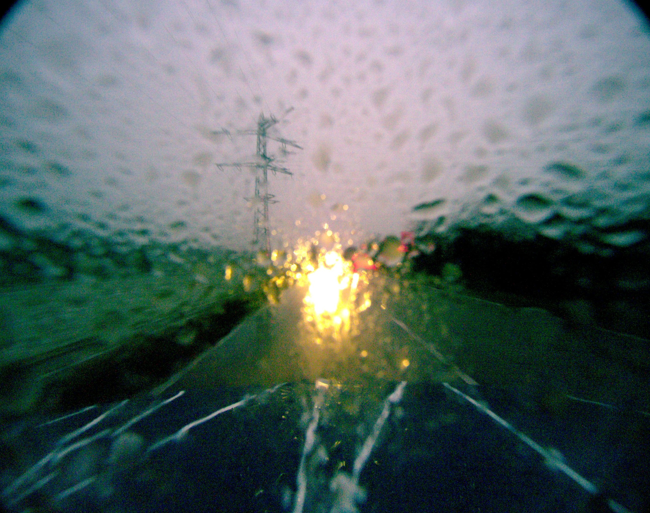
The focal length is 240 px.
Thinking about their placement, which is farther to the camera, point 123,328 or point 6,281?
point 6,281

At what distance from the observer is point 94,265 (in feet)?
212

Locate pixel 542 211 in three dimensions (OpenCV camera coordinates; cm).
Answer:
(1518, -311, 1670)

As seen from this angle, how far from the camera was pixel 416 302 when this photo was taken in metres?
9.36

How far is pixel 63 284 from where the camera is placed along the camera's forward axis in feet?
147

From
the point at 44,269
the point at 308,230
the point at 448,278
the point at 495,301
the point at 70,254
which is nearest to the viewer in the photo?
the point at 308,230

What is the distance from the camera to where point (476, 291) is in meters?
13.0

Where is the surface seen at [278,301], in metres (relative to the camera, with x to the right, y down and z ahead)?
(-2.04, 1.98, 10.41)

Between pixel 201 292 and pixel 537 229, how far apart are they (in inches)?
1399

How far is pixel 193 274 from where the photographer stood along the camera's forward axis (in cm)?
7676

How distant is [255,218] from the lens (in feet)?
141

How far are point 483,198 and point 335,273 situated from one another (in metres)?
14.1

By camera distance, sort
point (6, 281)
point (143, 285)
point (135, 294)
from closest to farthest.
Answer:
1. point (135, 294)
2. point (143, 285)
3. point (6, 281)

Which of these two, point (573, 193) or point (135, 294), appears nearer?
point (573, 193)

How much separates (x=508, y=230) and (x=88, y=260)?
86.6m

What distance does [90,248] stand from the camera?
64.7m

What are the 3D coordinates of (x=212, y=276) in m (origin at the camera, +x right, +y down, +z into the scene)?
(-31.04, 5.57, 65.44)

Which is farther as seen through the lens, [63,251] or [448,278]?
[63,251]

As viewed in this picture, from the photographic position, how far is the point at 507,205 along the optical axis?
13.9 metres

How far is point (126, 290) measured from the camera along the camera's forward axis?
35559mm

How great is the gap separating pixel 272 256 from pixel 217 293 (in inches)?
610

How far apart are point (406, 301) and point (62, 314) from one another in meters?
26.7

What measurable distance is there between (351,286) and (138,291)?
34826 mm
